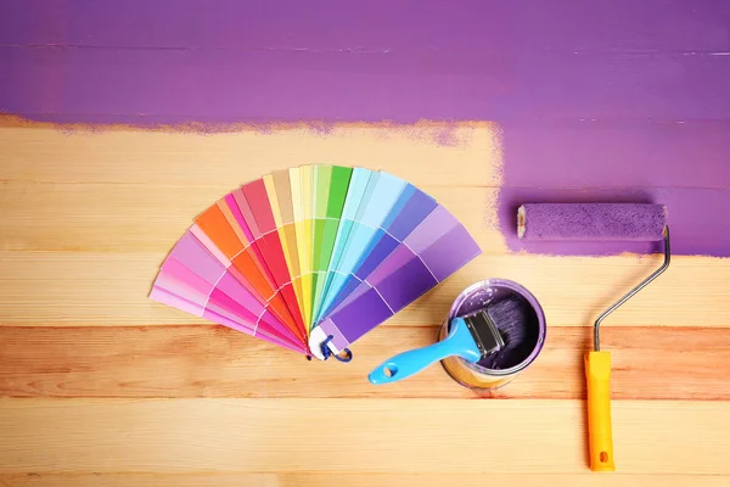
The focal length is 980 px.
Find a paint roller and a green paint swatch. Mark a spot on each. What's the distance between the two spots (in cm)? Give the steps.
Paint roller: pixel (597, 230), depth ≈ 103.0 cm
Green paint swatch: pixel (326, 223), depth ≈ 105.8 cm
Offset across the image ≈ 28.6 cm
Depth offset = 105.8 - 103.0 = 2.8 cm
Total distance = sqrt(offset across the image^2 + depth offset^2) = sqrt(28.6^2 + 2.8^2) = 28.7 cm
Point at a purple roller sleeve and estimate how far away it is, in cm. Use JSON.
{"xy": [591, 222], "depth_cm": 102.9}
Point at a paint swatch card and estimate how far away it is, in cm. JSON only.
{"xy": [313, 257], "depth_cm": 105.2}
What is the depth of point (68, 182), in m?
1.082
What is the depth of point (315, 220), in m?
1.059
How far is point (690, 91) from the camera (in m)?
1.109
